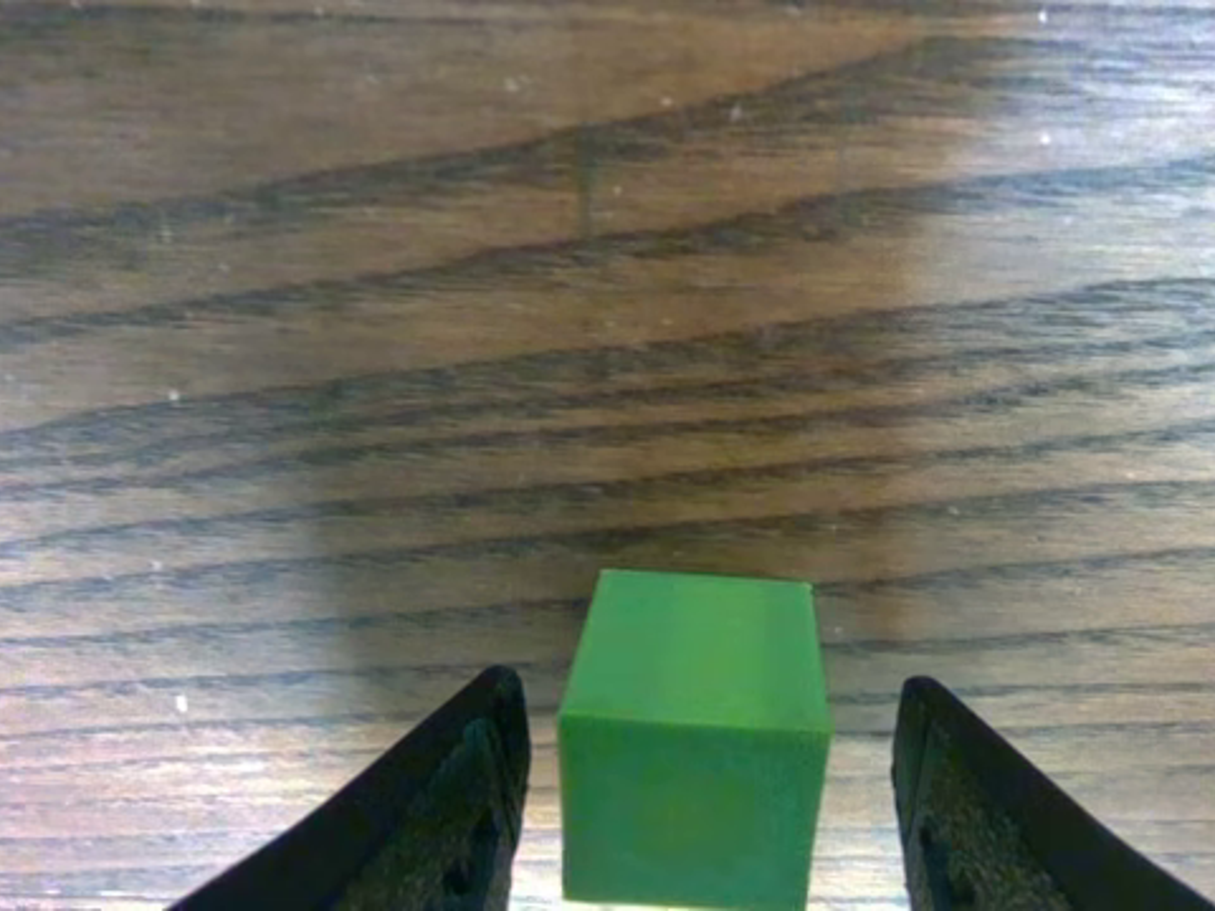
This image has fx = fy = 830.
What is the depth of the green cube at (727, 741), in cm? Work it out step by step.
True size ≈ 2.5 cm
Edges: (559, 734), (827, 746)
Apparent size = √((827 - 559)² + (746 - 734)²) = 268 px
Distance = focal length × true size / apparent size = 830 × 2.5 / 268 = 7.7 cm
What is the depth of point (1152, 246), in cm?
8.4
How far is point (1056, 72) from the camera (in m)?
0.078
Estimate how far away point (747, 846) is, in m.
0.081
